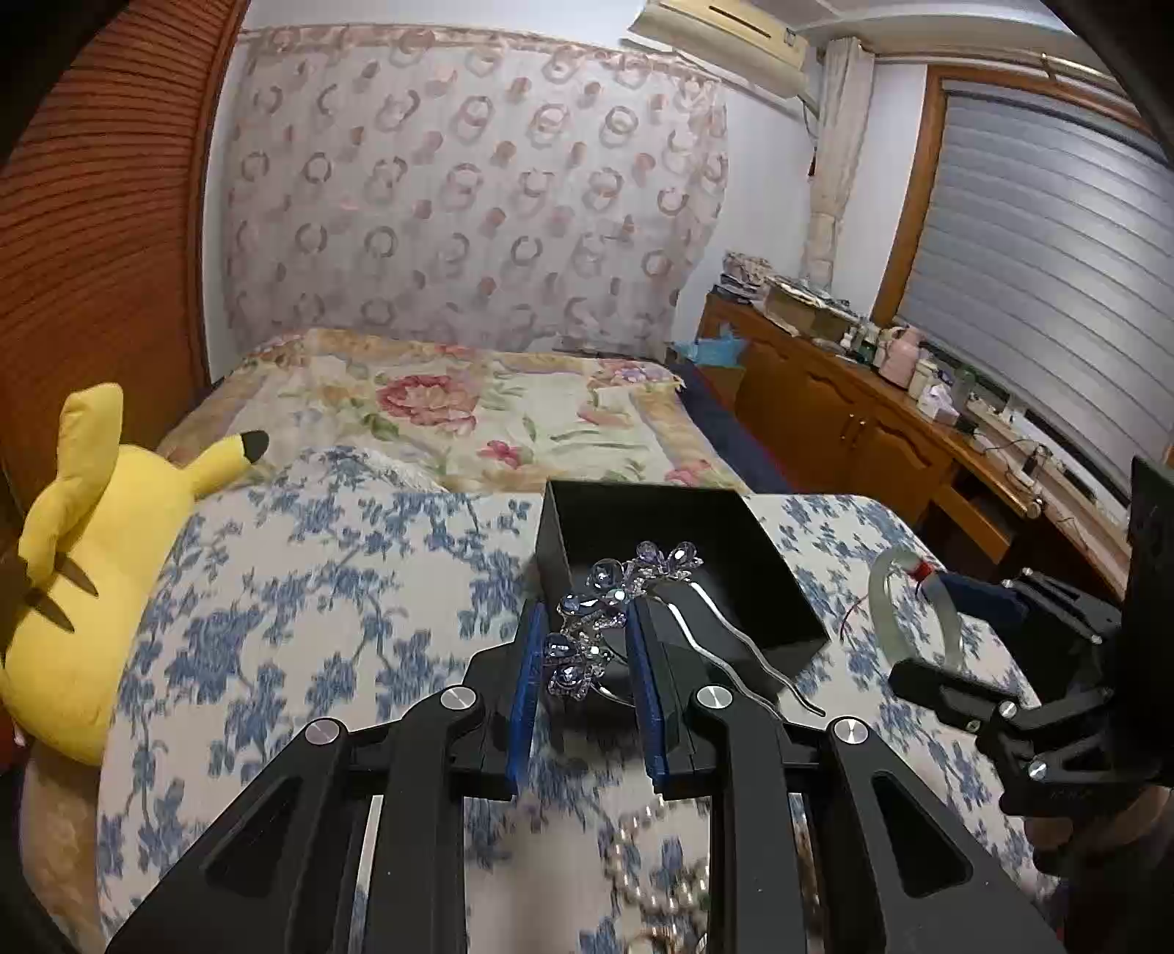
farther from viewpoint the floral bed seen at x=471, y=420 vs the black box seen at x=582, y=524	the floral bed
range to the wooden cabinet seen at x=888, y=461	123.2 centimeters
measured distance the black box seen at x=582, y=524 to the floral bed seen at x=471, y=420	78.1 centimeters
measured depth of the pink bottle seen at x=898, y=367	136.1 centimeters
